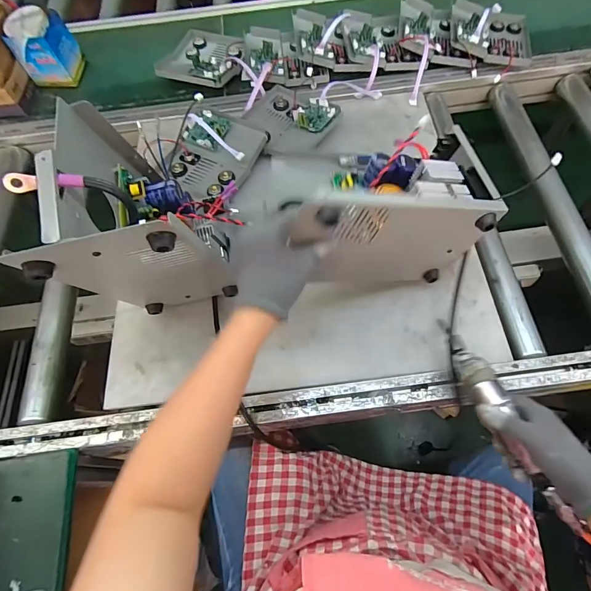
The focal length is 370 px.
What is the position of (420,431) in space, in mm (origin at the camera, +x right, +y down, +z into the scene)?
(401, 433, 1135)

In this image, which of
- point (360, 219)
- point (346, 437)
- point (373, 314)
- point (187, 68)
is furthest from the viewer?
point (346, 437)

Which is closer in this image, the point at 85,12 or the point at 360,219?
the point at 360,219

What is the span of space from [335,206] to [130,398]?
402 millimetres

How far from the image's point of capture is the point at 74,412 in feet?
3.566

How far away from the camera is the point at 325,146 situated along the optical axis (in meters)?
0.727

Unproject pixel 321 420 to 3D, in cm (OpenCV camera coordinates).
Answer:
(4.1, 18.6, 53.8)

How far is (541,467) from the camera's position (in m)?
0.369

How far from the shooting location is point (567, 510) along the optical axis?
14.22 inches

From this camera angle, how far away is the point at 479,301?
558 millimetres

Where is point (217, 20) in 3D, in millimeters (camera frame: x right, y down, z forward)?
(-182, -652, 942)

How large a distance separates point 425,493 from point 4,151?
1134 millimetres

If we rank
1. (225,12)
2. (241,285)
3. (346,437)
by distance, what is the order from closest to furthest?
(241,285) → (225,12) → (346,437)

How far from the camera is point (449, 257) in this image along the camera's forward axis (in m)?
0.544

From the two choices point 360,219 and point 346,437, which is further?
point 346,437

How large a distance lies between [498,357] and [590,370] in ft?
0.412

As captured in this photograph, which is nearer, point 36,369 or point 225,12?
point 36,369

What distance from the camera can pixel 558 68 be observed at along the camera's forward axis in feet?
2.581

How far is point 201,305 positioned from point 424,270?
0.351m

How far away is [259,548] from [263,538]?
0.013 meters

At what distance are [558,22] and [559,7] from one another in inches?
1.44

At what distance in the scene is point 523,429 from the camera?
38.0 centimetres

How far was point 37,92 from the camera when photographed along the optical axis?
87.9 cm
